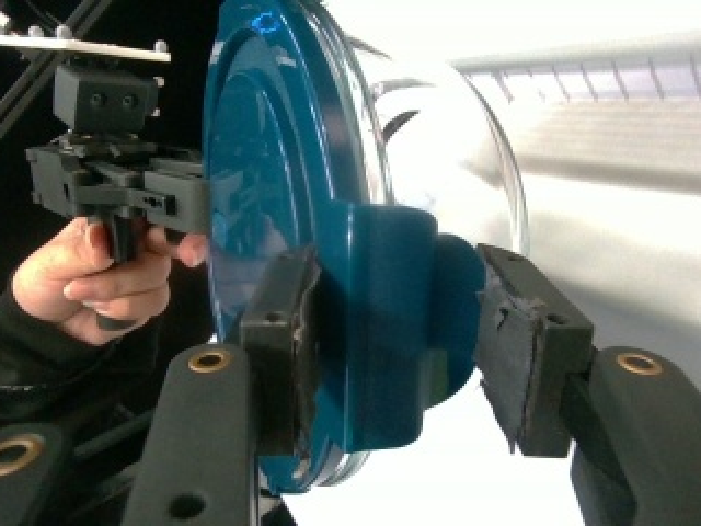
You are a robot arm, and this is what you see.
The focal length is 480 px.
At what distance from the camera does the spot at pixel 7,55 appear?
95.2 centimeters, roughly.
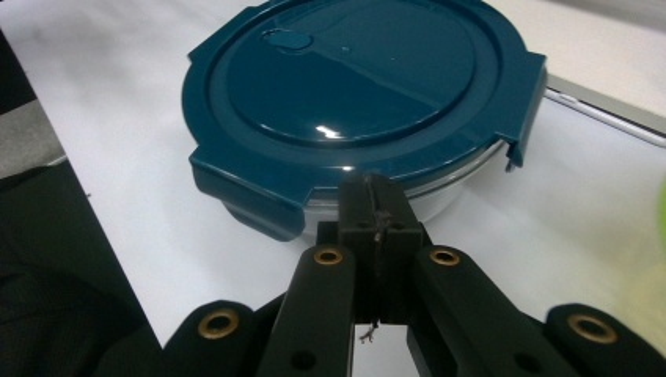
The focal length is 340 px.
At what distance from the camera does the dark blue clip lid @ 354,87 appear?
12.9 centimeters, roughly.
